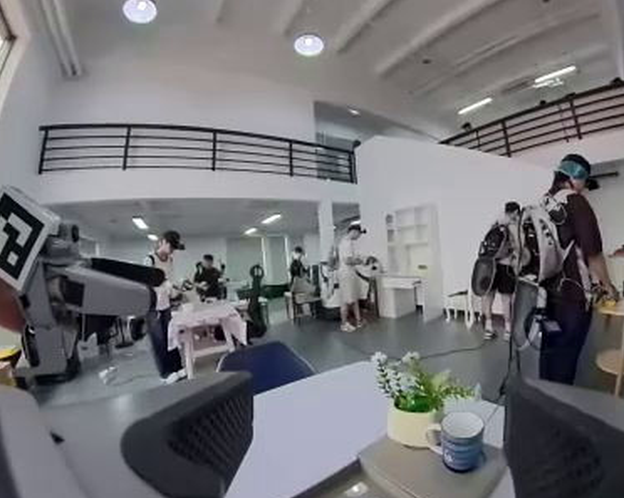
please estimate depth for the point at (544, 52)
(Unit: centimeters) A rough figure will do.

It's roughly 372 centimeters from the lens.

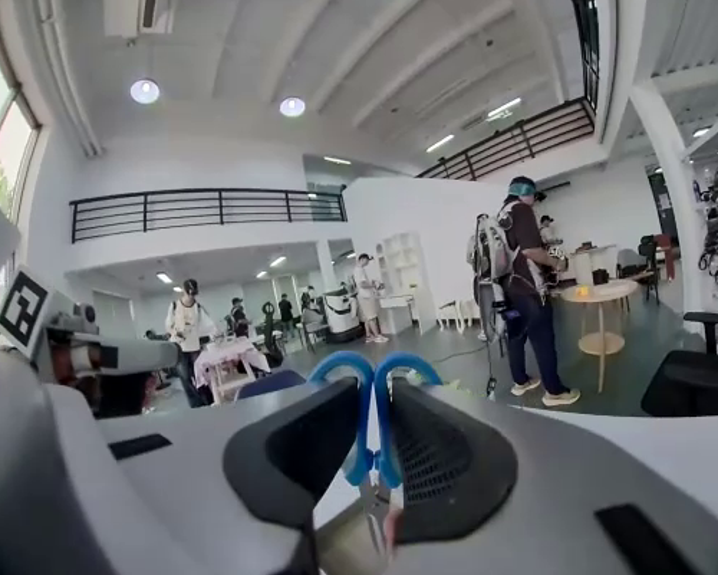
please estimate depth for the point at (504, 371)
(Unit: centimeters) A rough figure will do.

It's roughly 177 centimeters from the lens.

